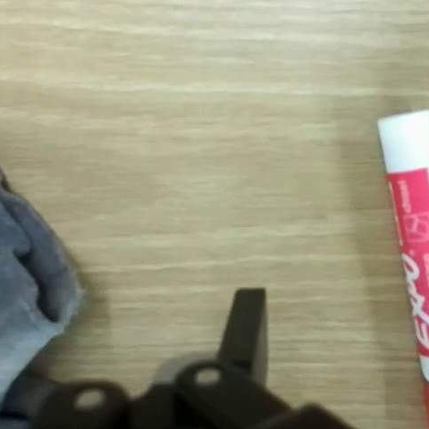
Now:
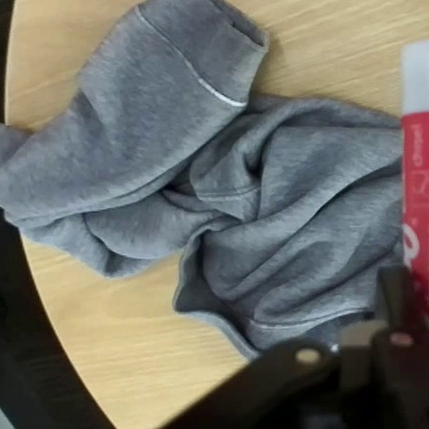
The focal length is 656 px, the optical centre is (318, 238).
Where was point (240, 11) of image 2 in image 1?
[53, 231]
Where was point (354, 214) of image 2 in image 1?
out of view
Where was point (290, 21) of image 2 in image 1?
[137, 275]
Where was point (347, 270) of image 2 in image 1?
out of view
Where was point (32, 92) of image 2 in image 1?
out of view
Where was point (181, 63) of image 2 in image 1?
out of view
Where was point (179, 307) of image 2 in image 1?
out of view
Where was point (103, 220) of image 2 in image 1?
out of view
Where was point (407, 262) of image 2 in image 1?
moved
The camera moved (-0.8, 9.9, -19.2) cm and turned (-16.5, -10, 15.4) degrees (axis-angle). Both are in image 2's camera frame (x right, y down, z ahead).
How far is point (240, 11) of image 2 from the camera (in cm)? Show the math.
Match in image 1: (53, 231)
Lens distortion: small
Without the rotation = (53, 231) rotated by (16.5, 10, -15.4) degrees = (155, 99)
Parallax in y = 99 - 11 = 88 px
Pixels from centre = 99 - 238 = -139 px
Depth = (focal length × move down - pixels from centre × move ahead) / parallax = (656 × 9.9 - (-139) × (-19.2)) / 88 = (6494.4 - 2668.8) / 88 = 3825.6 / 88 = 43.5 cm
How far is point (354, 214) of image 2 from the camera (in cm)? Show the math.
Match in image 1: out of view, so can't triangulate
Estimated depth ≈ 42.0 cm
